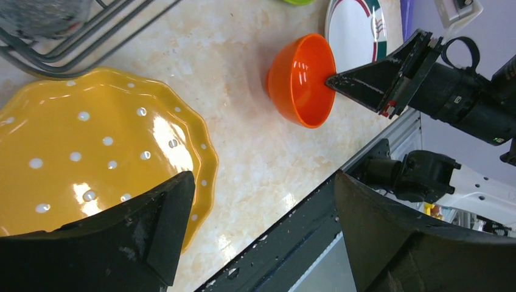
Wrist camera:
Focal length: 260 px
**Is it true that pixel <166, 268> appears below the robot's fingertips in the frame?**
Yes.

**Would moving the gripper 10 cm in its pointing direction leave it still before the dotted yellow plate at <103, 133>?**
no

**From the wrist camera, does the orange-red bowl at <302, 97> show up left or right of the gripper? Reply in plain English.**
Confirmed: right.

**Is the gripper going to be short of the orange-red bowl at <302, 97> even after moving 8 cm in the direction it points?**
yes

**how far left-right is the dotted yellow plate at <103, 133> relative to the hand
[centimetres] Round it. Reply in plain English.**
14 cm to the left.

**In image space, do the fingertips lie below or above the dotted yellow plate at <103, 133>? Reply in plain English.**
The fingertips appear below the dotted yellow plate at <103, 133> in the photo.

